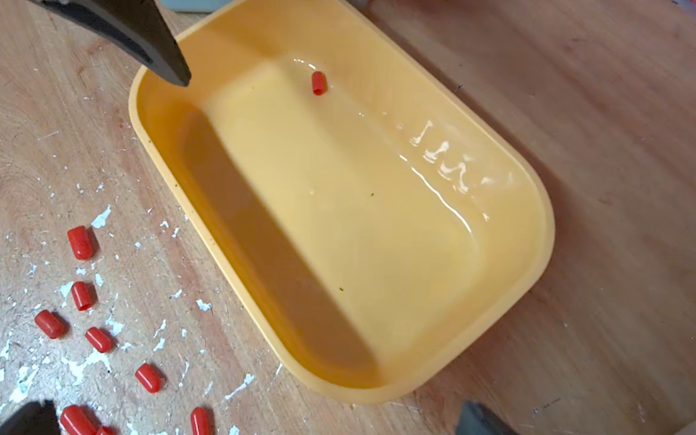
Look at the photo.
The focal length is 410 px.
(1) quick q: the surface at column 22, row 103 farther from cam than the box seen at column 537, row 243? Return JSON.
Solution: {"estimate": true}
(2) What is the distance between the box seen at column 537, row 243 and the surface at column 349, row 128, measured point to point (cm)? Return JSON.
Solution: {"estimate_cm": 15.0}
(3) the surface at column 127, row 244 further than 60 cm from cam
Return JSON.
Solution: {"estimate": false}
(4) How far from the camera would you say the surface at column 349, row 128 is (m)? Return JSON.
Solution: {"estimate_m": 0.322}
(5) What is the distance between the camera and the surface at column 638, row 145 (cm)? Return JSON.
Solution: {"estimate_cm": 34.0}
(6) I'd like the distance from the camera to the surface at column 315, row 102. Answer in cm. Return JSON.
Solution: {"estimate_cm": 32.9}
